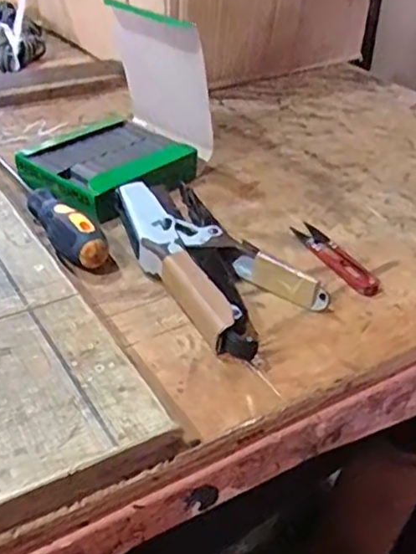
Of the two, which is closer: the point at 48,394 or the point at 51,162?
the point at 48,394

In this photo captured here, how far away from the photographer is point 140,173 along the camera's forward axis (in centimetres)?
53.5

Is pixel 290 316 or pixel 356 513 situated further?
pixel 356 513

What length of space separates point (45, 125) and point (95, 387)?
414 millimetres

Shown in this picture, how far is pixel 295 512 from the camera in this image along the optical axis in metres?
0.940

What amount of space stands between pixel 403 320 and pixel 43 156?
337 mm

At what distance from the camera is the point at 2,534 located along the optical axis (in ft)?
0.926

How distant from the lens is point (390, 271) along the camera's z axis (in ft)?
1.584

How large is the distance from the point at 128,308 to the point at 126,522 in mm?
151

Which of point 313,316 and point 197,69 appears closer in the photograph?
point 313,316

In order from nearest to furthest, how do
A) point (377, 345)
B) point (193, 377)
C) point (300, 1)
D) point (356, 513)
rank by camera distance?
point (193, 377) → point (377, 345) → point (300, 1) → point (356, 513)

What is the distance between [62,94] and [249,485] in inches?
21.41

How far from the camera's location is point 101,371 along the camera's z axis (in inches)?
13.46

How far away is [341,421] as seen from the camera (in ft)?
1.309

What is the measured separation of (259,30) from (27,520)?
653 mm

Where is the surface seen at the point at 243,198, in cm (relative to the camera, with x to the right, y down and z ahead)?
(3.2, -7.1, 56.3)

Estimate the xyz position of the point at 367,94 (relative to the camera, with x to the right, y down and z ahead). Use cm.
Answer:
(20.3, -23.1, 80.1)

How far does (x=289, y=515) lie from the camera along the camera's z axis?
0.938 m

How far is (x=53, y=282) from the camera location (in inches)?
15.96

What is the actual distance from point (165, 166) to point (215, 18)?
269 mm

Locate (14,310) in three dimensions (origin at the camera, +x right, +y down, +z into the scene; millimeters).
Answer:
(-123, 21, 383)

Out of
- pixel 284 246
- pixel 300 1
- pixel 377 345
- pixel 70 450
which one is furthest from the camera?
pixel 300 1

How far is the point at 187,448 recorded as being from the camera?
331 millimetres
